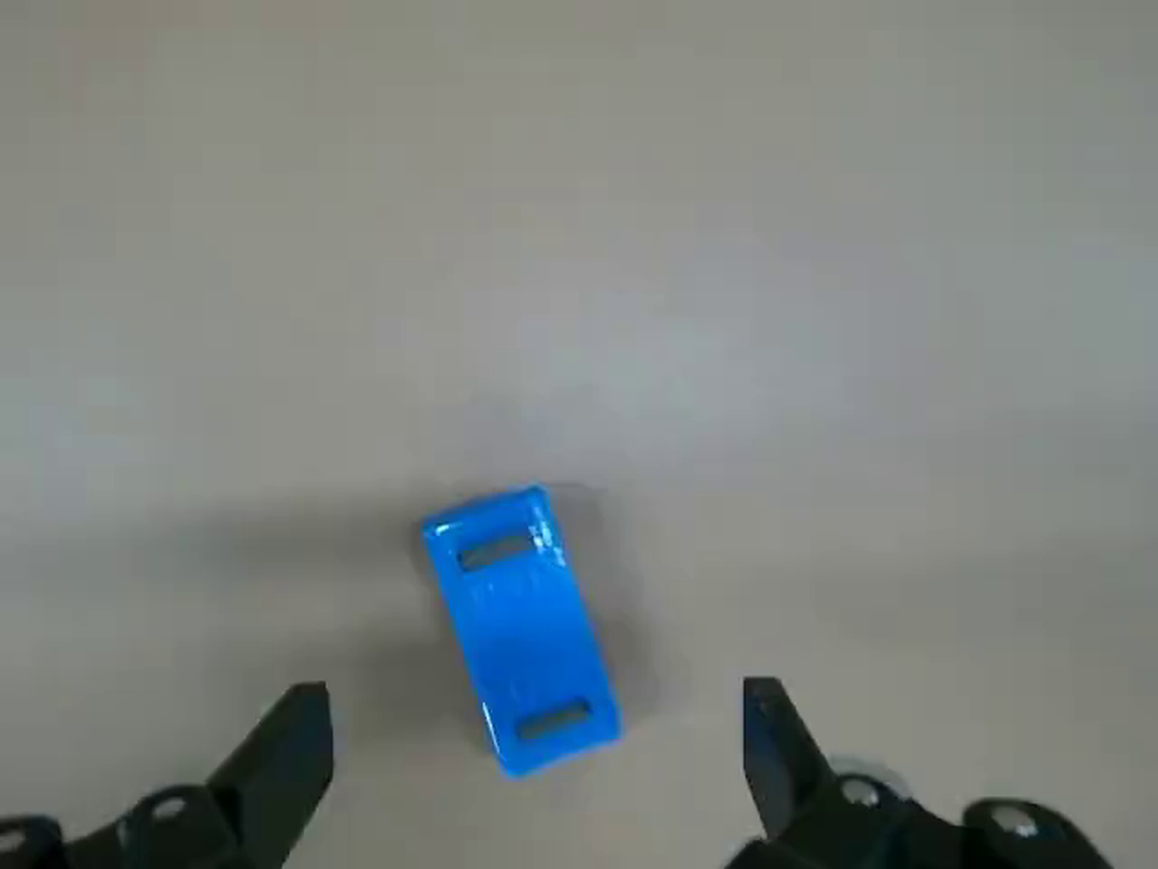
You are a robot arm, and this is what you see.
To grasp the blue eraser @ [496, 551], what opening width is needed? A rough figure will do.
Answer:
around 2in
